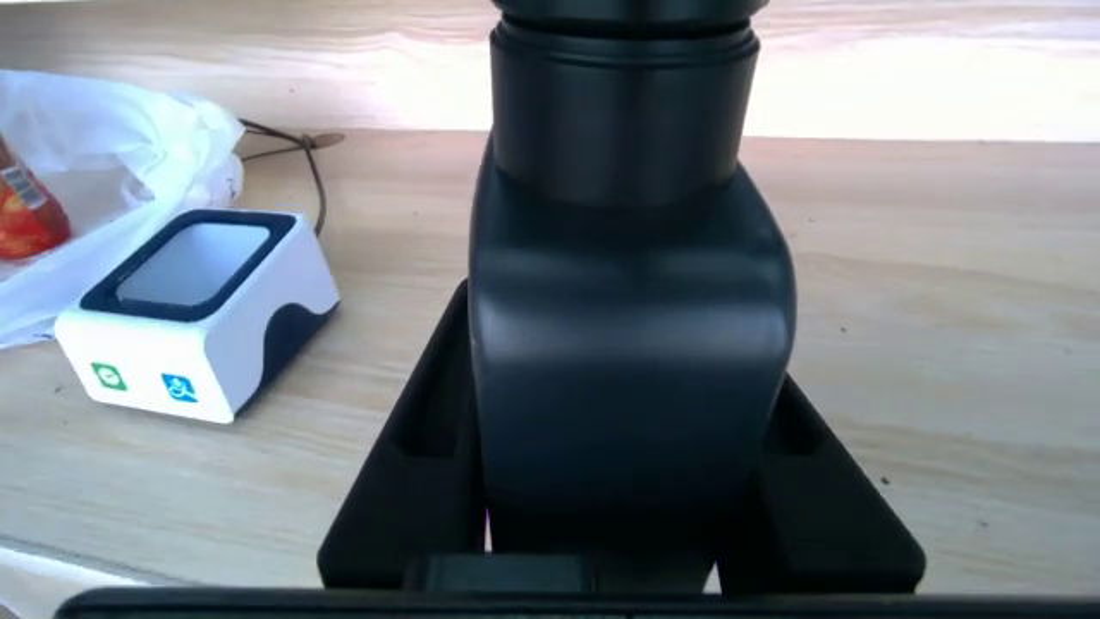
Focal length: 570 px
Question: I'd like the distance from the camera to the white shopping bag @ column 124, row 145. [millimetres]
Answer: Roughly 525 millimetres

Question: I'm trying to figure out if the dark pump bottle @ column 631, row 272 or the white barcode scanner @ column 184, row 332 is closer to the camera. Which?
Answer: The dark pump bottle

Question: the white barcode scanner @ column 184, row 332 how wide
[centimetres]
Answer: Roughly 14.1 centimetres

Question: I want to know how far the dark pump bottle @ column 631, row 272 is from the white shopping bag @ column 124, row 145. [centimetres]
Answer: Roughly 63.4 centimetres

